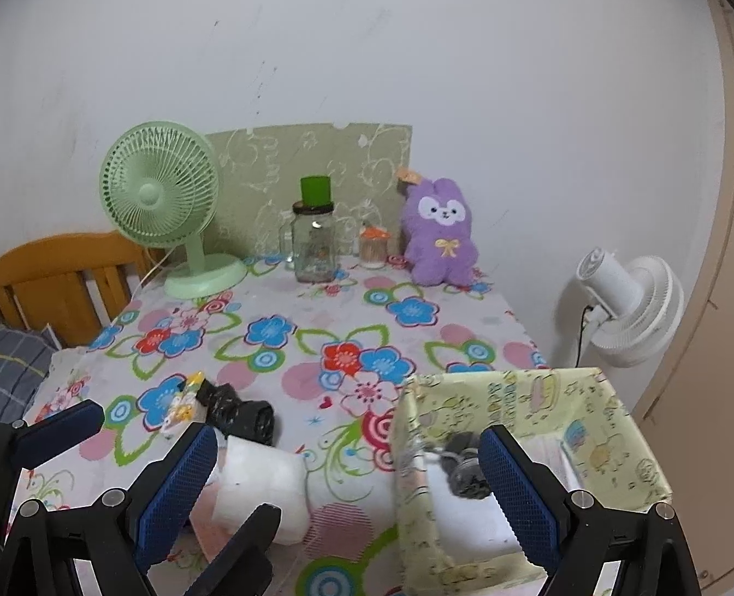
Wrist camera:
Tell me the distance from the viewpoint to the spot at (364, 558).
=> Roughly 7.9 in from the viewpoint.
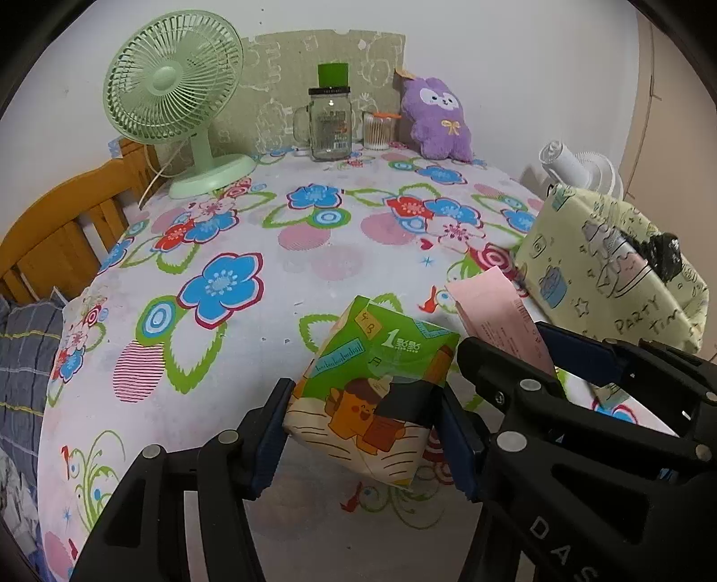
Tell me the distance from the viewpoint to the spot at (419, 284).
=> Roughly 8.7 in from the viewpoint.
